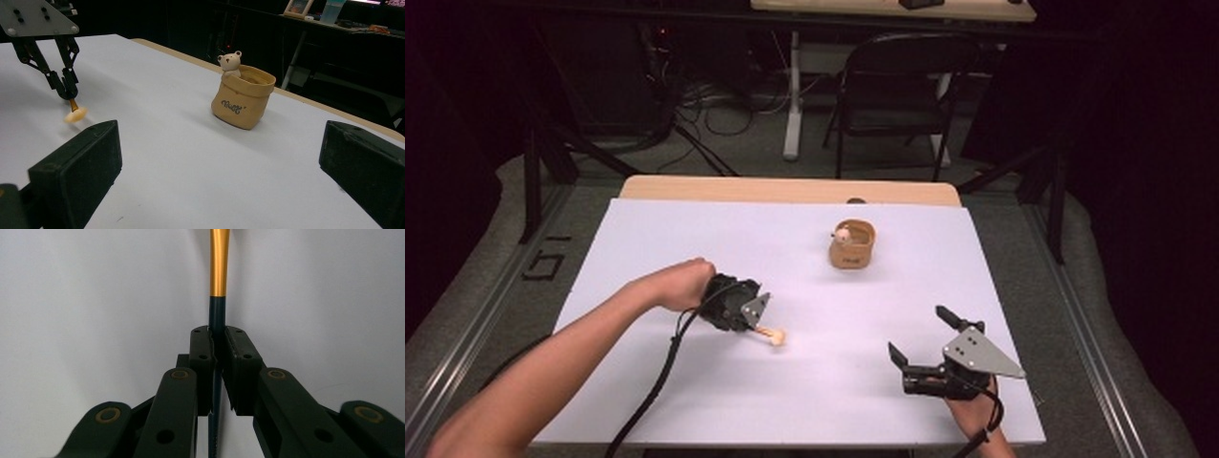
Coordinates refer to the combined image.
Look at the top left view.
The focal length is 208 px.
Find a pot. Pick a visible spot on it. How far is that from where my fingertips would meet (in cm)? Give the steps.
Where the fingertips would meet: pixel (218, 125), depth: about 11.2 cm
Pot: pixel (243, 102), depth: about 29.4 cm
Ahead = object depth - fingertip depth = 29.4 - 11.2 = 18.2 cm
Right of the fingertips: about 5.0 cm
Down from the fingertips: about -2.3 cm
Distance = sqrt(ahead^2 + right^2 + down^2) = sqrt(18.2^2 + 5.0^2 + (-2.3)^2) = 19.0 cm
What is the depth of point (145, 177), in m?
0.220
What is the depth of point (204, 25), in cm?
163.3
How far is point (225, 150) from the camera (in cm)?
27.4
